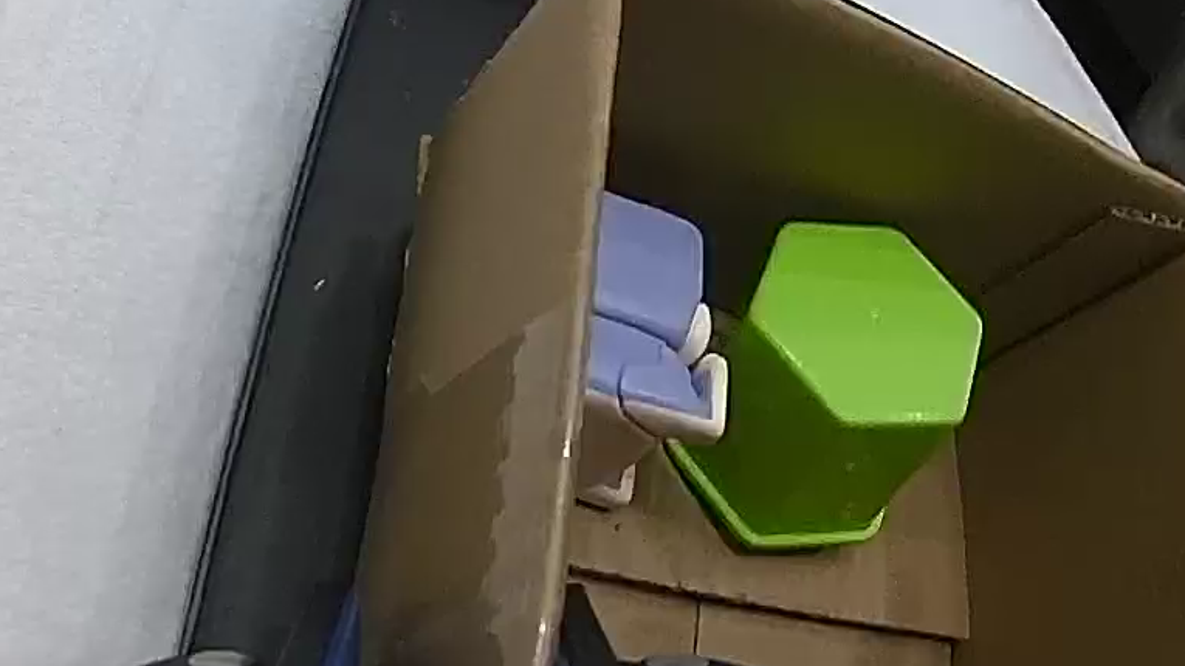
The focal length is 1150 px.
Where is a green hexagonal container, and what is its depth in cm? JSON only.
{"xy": [840, 372], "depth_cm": 19.7}
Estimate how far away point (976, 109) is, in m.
0.184
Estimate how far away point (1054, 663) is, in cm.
21.5
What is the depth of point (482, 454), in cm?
14.3
